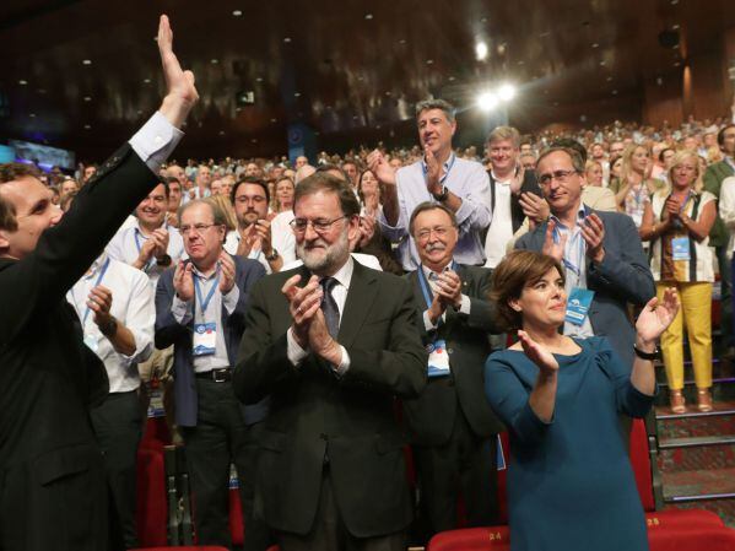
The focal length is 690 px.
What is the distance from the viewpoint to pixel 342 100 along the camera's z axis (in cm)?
1647

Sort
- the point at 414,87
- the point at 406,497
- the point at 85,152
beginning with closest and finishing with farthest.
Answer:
the point at 406,497, the point at 414,87, the point at 85,152

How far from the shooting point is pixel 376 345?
1.95 metres

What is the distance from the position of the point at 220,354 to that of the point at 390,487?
127 centimetres

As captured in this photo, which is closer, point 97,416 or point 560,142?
point 97,416

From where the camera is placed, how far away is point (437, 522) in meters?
2.56

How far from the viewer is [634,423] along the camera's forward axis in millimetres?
2561

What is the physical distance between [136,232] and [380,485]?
272 cm

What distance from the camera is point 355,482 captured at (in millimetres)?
1835

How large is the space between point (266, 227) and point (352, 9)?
8334mm

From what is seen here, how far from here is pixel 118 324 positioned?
2.59 m

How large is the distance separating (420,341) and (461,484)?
0.85m

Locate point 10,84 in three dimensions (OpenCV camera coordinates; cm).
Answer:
(-656, -352, 1265)

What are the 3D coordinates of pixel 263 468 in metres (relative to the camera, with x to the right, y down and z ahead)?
(-0.29, 0.54, 1.94)

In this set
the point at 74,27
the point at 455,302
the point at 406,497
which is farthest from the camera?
the point at 74,27

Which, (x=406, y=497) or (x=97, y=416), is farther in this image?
(x=97, y=416)

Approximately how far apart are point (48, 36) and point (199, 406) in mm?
9415

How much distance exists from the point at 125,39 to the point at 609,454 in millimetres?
10878

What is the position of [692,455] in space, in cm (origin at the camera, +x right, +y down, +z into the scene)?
(178, 99, 379)

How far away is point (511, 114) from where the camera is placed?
60.4 feet

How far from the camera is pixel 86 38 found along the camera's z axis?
34.9 feet

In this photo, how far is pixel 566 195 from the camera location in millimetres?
2773
